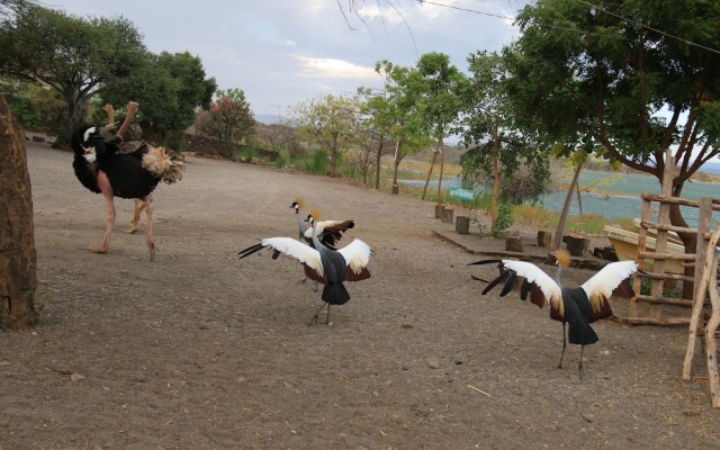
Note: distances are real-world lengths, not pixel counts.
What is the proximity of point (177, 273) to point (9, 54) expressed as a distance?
22.8m

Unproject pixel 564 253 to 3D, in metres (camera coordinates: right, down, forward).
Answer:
(1.82, 0.26, 5.57)

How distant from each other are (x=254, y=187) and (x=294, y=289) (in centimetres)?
1415

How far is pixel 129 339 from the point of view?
15.9 ft

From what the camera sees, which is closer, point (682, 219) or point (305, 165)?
point (682, 219)

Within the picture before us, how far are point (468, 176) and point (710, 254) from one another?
845 centimetres

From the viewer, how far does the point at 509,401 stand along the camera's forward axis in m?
4.61

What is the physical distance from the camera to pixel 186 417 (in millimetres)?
3684

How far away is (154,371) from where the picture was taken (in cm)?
427

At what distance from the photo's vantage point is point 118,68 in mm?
27844

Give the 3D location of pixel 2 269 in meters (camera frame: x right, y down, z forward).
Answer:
(-2.59, 0.32, 4.54)

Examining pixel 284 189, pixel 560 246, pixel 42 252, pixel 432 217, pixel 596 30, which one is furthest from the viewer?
pixel 284 189

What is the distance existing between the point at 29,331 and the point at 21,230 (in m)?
0.75

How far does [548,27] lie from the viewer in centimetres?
895

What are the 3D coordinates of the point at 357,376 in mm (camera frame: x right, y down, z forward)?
(-21, 1154, 4770)

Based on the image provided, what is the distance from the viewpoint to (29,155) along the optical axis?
21.6 meters

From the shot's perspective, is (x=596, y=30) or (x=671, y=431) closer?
(x=671, y=431)

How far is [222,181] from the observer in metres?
22.0

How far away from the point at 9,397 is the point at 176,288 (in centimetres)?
304

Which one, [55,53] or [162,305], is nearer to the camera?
[162,305]

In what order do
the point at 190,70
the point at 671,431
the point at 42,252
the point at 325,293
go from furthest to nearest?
the point at 190,70 → the point at 42,252 → the point at 325,293 → the point at 671,431

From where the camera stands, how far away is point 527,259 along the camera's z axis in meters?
11.2

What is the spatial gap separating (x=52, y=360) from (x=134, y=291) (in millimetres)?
1995
